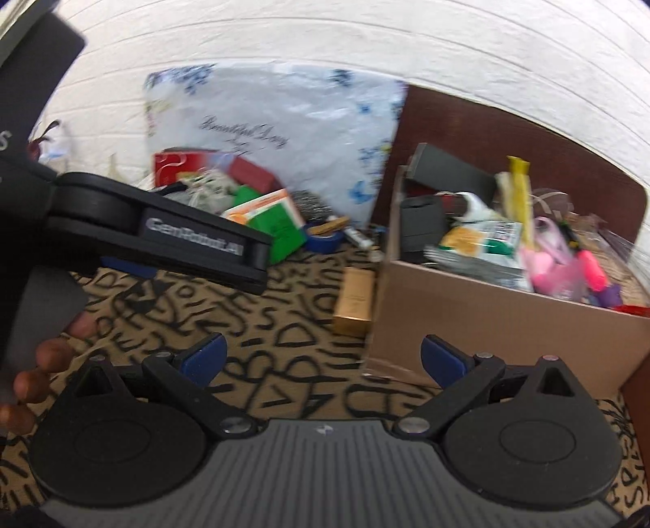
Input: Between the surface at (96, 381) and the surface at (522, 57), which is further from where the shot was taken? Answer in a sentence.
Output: Checking the surface at (522, 57) against the surface at (96, 381), the farther from the camera turns out to be the surface at (522, 57).
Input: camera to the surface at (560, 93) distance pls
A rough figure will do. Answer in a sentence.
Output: Along the camera's viewing axis, the surface at (560, 93) is 0.32m out.
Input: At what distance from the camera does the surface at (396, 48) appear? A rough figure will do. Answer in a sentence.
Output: Along the camera's viewing axis, the surface at (396, 48) is 0.36m out.
